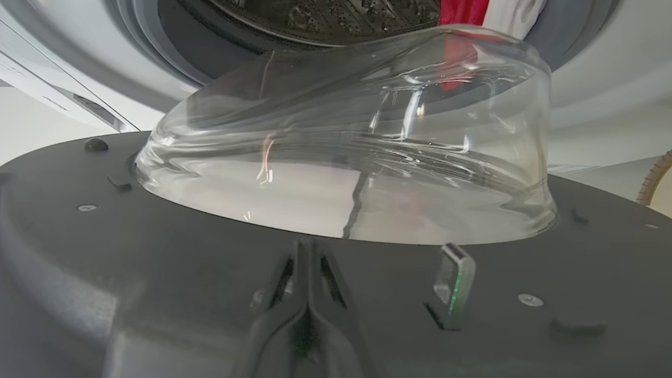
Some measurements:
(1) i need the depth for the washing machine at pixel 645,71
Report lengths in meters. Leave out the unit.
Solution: 0.299
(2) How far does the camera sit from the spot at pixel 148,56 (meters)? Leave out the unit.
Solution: 0.282
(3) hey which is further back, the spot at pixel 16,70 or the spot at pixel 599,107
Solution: spot at pixel 599,107
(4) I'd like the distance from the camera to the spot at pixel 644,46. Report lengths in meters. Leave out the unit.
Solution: 0.266
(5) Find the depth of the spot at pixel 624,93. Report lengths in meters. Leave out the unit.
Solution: 0.334
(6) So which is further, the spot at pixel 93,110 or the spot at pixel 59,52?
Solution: spot at pixel 93,110
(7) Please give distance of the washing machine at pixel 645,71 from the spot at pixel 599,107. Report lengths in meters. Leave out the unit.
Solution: 0.067
